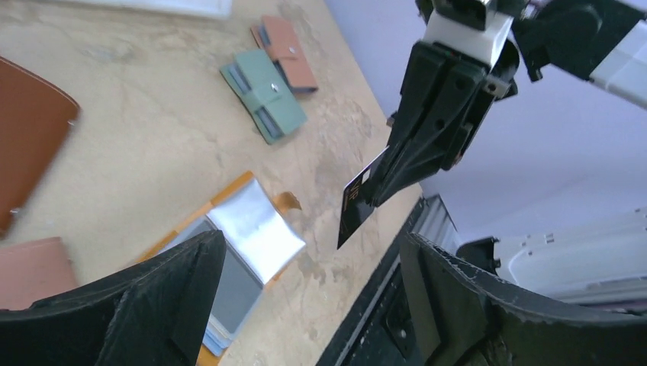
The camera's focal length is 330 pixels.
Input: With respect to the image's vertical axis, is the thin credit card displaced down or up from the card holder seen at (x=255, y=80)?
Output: down
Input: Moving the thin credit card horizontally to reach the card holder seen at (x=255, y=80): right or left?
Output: left
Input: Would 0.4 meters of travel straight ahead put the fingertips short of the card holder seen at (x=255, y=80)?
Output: no
